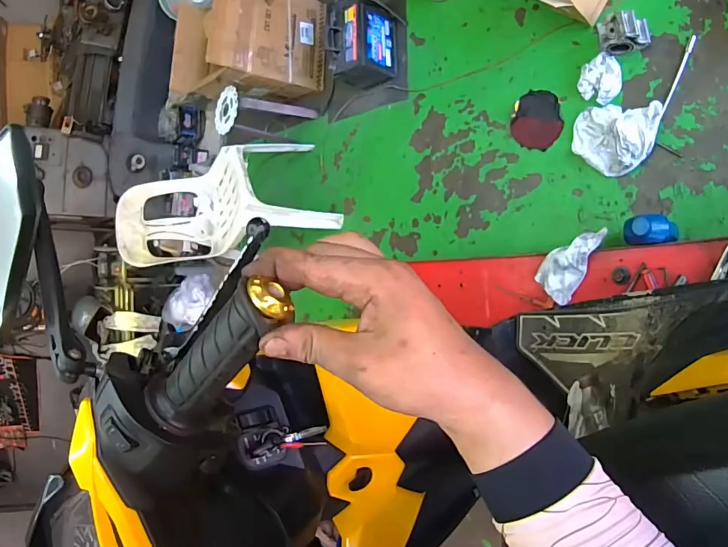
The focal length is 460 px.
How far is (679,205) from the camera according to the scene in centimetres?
90.7

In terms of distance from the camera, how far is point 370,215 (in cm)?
169.3

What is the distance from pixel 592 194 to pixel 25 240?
1.182 m

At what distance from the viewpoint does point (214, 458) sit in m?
0.313

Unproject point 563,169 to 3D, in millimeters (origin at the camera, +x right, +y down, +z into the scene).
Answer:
(535, -269, 1133)

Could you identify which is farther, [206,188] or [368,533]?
[206,188]

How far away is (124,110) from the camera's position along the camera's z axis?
204.0 cm

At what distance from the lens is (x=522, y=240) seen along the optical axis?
4.071 feet

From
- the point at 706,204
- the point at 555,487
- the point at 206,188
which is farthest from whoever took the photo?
the point at 206,188

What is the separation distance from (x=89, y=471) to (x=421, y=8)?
1.672 metres

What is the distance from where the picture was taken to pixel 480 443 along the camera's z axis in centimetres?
24.1

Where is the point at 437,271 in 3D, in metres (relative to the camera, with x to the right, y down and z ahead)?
(0.204, -0.003, 1.280)

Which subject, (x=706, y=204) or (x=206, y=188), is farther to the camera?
(x=206, y=188)

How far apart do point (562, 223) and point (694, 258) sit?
16.03 inches

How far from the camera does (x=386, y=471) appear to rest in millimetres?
605

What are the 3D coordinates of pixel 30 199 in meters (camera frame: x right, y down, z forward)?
(-0.193, -0.034, 0.212)

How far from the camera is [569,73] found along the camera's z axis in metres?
1.076

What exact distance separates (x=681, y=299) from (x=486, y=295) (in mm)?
634

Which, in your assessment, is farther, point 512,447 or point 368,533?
point 368,533

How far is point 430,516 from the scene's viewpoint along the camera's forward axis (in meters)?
0.641

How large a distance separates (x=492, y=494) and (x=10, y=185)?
332 mm

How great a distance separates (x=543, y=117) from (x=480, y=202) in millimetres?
319

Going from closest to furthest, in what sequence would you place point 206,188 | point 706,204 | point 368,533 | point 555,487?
point 555,487 → point 368,533 → point 706,204 → point 206,188
